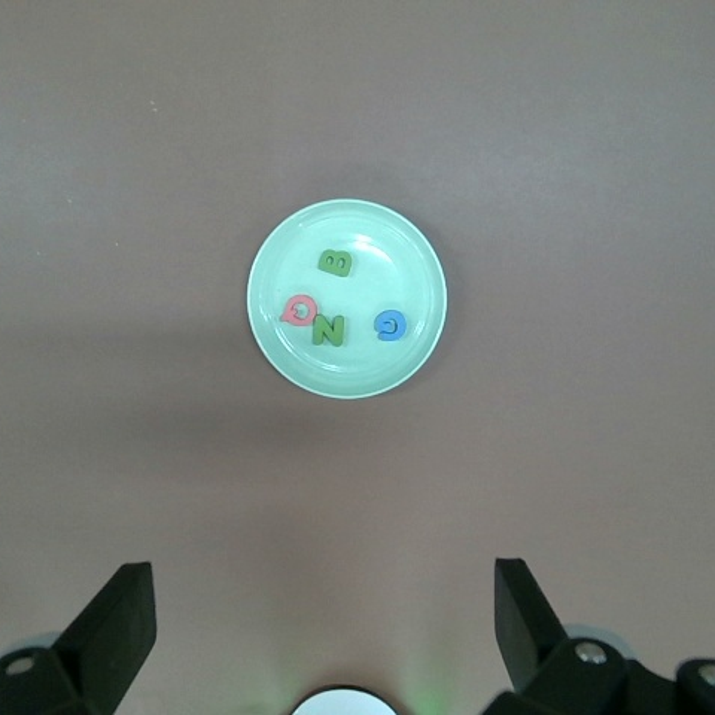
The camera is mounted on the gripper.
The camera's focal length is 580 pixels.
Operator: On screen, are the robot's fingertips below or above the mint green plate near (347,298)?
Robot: Below
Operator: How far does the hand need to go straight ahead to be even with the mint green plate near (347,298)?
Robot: Approximately 441 millimetres
